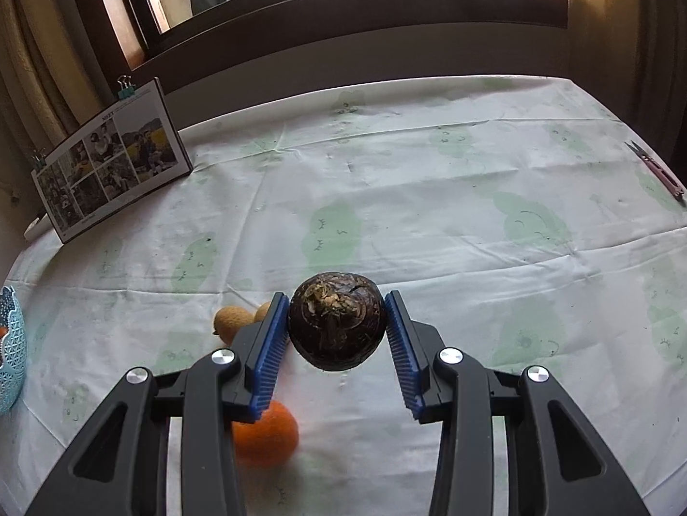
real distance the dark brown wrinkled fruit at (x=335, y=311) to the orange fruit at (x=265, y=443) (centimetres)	8
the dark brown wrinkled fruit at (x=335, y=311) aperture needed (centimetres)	3
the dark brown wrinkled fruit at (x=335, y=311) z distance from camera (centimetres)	10
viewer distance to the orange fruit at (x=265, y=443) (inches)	4
